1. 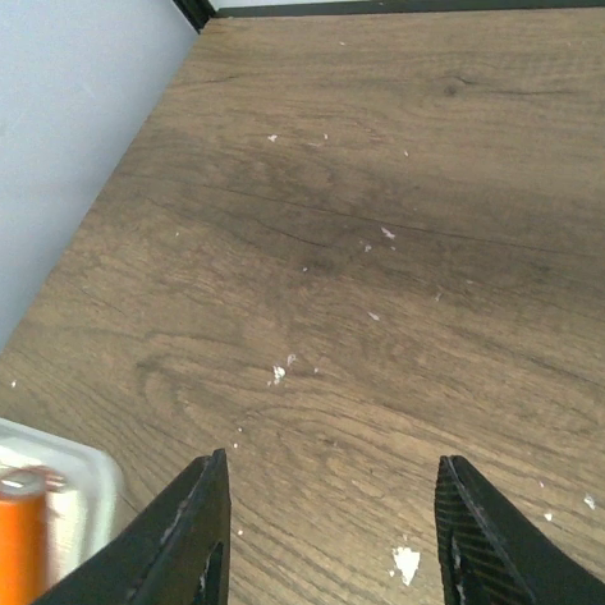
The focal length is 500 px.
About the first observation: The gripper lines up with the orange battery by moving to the left.
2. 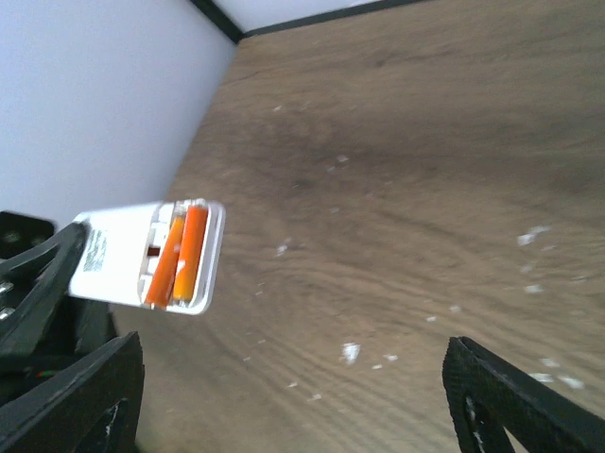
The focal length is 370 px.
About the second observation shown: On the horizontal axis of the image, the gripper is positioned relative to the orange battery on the right.
